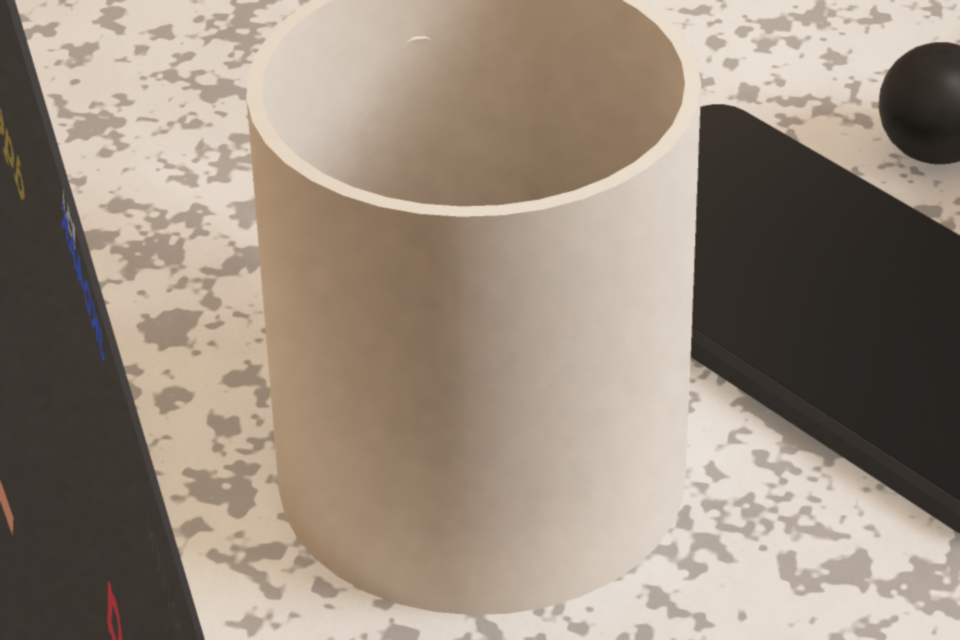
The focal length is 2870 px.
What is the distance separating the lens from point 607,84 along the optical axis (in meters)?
0.59

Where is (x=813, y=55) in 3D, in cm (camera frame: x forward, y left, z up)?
(73.3, -8.5, 6.8)

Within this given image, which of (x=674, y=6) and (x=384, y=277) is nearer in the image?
(x=384, y=277)

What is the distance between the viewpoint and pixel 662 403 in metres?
0.57

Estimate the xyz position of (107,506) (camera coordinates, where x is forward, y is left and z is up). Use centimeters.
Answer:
(42.7, 5.5, -2.8)

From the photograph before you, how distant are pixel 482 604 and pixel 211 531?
0.06 meters

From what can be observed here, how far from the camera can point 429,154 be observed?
608 millimetres

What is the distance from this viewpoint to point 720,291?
64.5 centimetres

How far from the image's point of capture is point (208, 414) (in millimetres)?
628

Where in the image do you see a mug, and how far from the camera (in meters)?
(477,329), 0.532 meters

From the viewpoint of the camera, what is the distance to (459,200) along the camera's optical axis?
617 mm

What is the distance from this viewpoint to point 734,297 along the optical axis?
64.3cm

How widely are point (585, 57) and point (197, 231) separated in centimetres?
13.3

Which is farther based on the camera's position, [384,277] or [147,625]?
[384,277]

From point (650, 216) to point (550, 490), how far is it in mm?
61

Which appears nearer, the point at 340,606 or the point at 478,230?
the point at 478,230

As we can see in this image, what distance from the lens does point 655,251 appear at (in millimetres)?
541

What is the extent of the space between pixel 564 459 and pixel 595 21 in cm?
9.0
